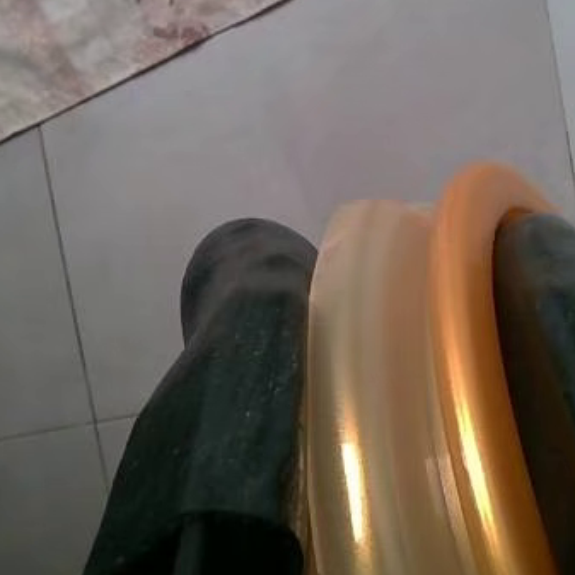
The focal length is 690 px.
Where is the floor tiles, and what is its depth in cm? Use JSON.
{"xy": [292, 106], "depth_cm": 65.1}
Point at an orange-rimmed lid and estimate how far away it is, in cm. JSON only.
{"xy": [464, 381], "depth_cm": 7.0}
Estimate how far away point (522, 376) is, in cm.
7.2
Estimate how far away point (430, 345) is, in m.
0.07
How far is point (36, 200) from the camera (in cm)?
63.9
